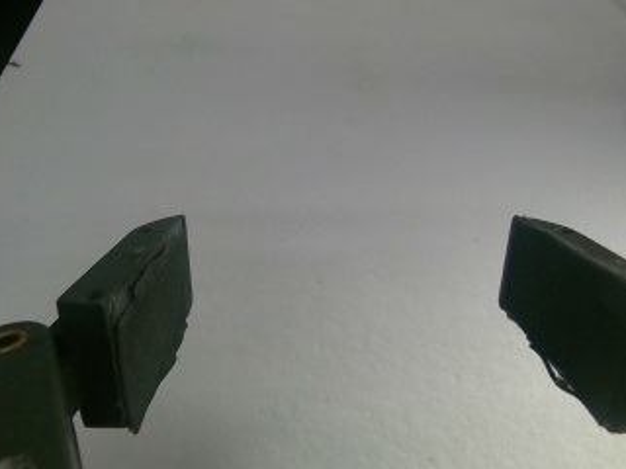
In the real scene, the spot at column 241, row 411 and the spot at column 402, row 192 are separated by 119 mm, point to point.
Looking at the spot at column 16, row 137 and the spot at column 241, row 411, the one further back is the spot at column 16, row 137.
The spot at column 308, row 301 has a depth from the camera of 161 mm.
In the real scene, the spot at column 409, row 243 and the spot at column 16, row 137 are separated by 194 mm, point to point.
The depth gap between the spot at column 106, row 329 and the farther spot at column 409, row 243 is 121 mm.
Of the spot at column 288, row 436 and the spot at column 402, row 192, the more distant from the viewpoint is the spot at column 402, row 192.
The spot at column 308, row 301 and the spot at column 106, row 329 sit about 105 mm from each other.
